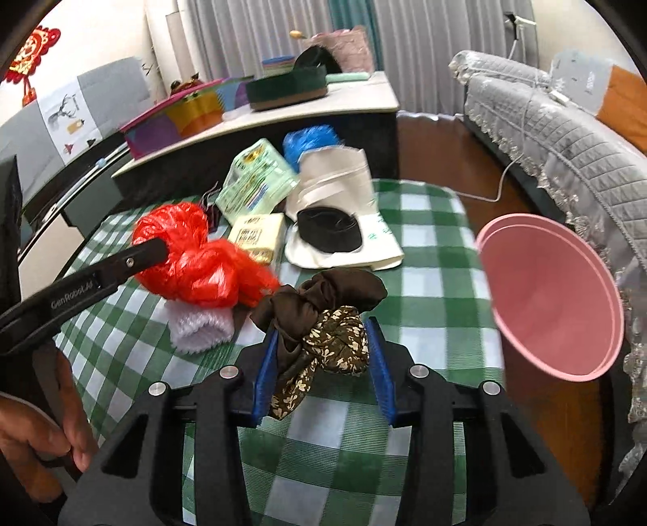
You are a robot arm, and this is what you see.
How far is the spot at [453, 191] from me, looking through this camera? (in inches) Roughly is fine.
Roughly 11in.

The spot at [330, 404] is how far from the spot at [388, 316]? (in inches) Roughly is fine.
approx 3in

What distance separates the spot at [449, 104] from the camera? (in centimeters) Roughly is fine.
The camera is 152cm from the spot at [449, 104].

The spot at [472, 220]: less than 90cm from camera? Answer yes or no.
Yes.

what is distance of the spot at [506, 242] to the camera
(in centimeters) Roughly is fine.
29cm.

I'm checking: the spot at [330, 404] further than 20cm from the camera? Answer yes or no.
No.

